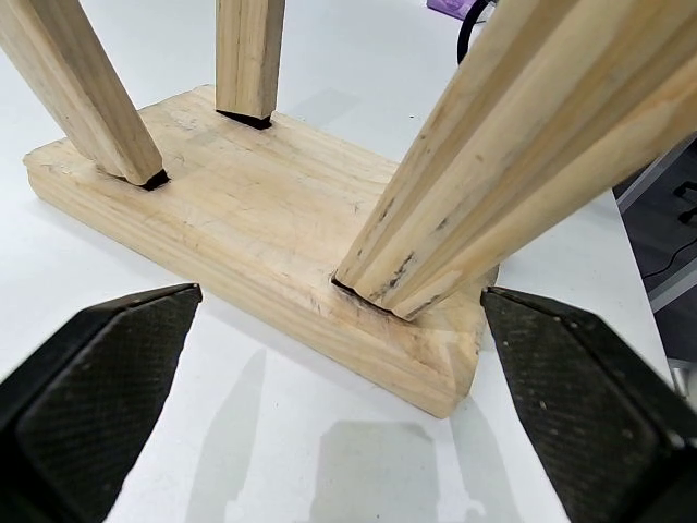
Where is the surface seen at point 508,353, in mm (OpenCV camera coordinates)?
(43, 20, 88)

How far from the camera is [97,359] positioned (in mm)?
66

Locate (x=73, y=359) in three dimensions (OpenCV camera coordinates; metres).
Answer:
(-0.056, 0.016, 0.067)

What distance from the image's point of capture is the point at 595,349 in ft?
0.210

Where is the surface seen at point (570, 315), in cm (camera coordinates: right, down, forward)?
(4.7, 0.8, 7.0)

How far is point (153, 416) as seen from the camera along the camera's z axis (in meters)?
0.079

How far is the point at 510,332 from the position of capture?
8.8 cm

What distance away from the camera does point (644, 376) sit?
0.062 metres

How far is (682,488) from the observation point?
57mm

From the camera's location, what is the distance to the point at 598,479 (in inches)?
2.66

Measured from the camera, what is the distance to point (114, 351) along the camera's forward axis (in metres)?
0.068

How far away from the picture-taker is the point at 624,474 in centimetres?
6.5
